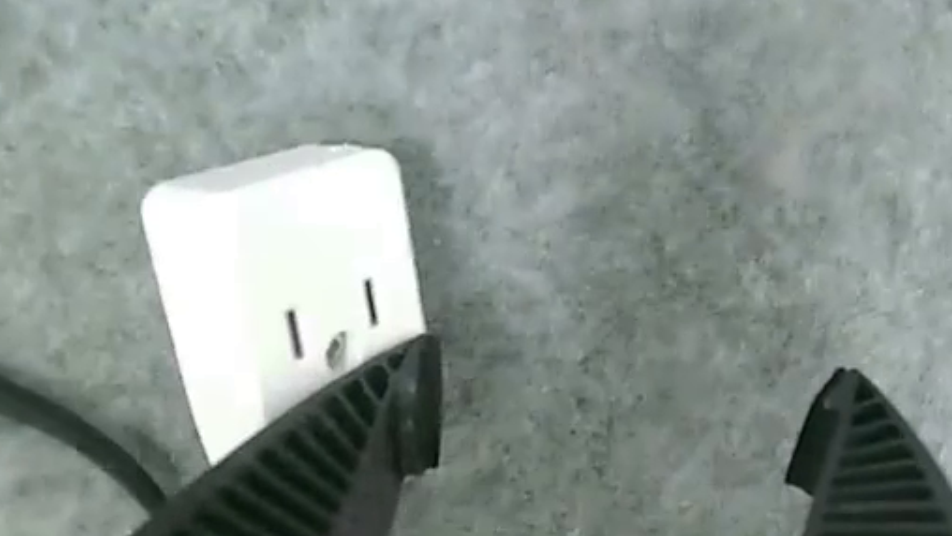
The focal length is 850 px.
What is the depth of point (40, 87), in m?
0.110
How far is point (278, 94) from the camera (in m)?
0.120
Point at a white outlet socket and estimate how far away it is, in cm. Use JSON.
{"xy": [283, 282], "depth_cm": 10.7}
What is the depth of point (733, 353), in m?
0.153
